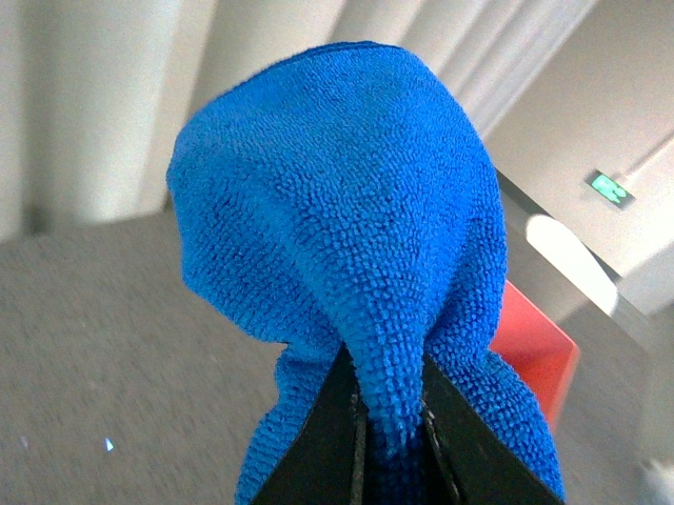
How much further from the camera does the towel at pixel (337, 210) appear to be than the surface at (407, 409)? Answer: It's 23 mm farther away.
Figure out whether the surface at (599, 361) or the surface at (621, 460) is nearer the camera. Answer: Pretty sure it's the surface at (621, 460).
Need depth of the surface at (26, 304) from the camera. Answer: That's 367 mm.
